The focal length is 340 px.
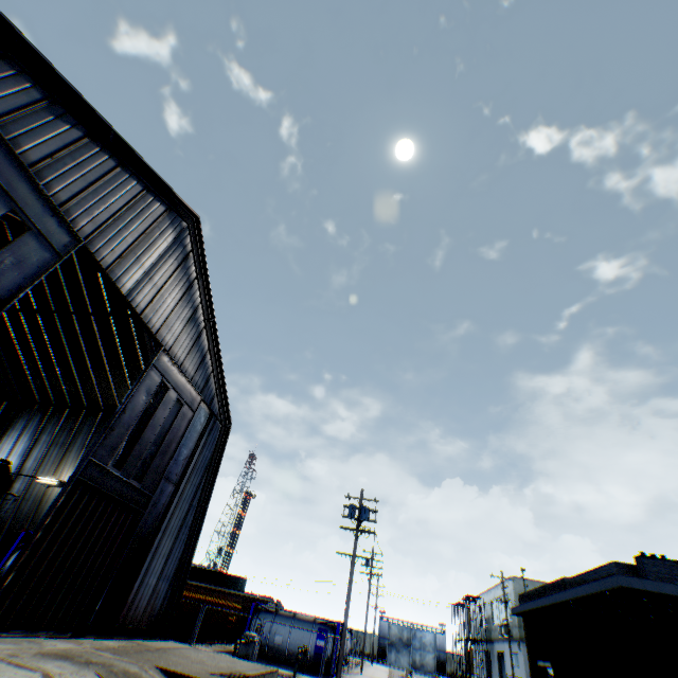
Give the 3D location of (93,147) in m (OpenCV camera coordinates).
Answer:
(-8.92, -6.96, 12.34)

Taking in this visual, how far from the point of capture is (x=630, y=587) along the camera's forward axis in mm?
13016

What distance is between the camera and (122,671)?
31.1 ft

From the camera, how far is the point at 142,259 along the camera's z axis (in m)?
14.9

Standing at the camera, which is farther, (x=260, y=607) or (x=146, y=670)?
(x=260, y=607)

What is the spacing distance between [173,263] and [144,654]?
1586 centimetres

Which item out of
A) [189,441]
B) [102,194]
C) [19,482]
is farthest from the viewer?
[19,482]

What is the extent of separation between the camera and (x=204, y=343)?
19.8 meters

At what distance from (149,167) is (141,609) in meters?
20.2

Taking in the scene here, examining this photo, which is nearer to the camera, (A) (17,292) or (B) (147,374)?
(A) (17,292)

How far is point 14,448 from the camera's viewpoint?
2417 centimetres

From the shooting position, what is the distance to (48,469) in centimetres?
2300

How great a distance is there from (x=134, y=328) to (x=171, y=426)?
26.4 feet

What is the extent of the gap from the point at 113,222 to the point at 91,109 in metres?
3.76

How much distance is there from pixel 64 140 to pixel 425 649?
262ft

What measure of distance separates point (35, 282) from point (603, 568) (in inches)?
1318

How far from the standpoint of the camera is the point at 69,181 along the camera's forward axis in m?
11.5

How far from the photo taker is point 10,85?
9727mm

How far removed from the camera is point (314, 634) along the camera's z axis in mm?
24547

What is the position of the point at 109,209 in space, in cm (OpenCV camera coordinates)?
(-887, -502, 1312)

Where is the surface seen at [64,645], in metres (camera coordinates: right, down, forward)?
(-8.64, 9.63, 10.65)

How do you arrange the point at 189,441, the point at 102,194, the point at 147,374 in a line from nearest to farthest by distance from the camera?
the point at 102,194
the point at 147,374
the point at 189,441

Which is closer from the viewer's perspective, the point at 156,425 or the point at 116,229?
the point at 116,229
